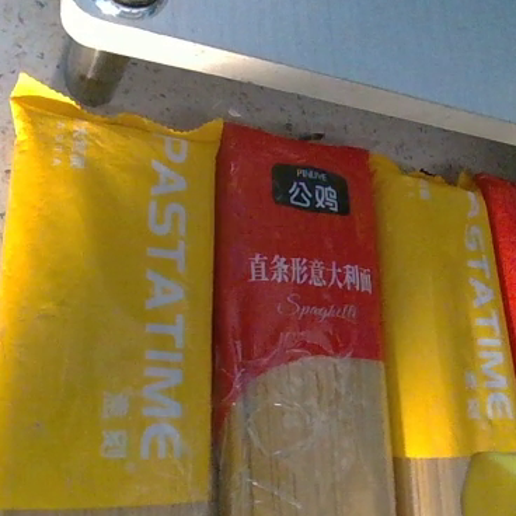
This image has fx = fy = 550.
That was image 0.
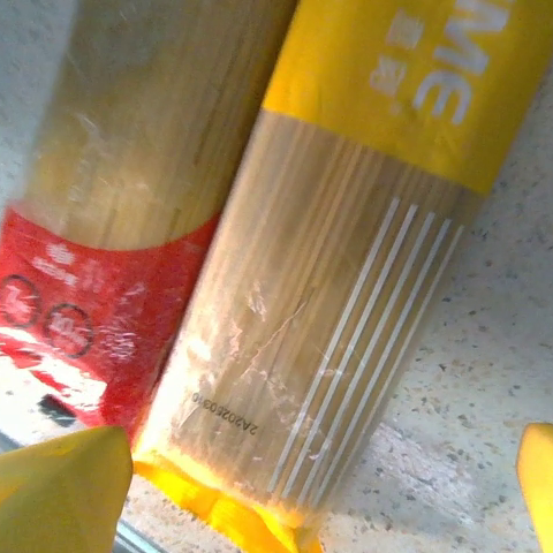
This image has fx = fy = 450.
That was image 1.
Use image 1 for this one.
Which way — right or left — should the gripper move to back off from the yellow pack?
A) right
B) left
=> B) left
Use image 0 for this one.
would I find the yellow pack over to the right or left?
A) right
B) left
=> B) left
